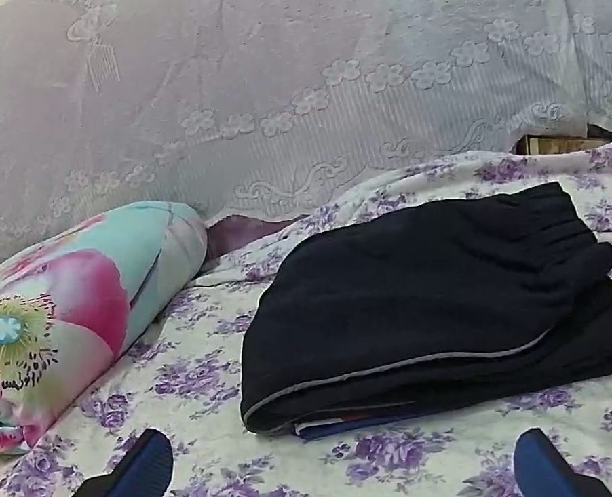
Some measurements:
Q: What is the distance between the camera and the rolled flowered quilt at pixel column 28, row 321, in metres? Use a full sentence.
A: The rolled flowered quilt at pixel column 28, row 321 appears at a camera distance of 0.280 m.
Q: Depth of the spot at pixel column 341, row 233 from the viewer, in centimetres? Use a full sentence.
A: In this image, the depth of the spot at pixel column 341, row 233 is roughly 33.8 cm.
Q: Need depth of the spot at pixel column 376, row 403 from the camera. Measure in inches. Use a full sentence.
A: The spot at pixel column 376, row 403 is at a depth of 8.9 in.
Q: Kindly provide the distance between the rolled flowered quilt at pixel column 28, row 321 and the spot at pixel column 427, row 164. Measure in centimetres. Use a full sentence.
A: The spot at pixel column 427, row 164 lies at a distance from the rolled flowered quilt at pixel column 28, row 321 of about 47.3 cm.
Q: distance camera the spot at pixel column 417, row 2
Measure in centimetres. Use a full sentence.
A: The range from the camera to the spot at pixel column 417, row 2 is 48.6 cm.
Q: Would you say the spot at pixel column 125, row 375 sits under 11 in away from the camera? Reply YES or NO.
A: NO
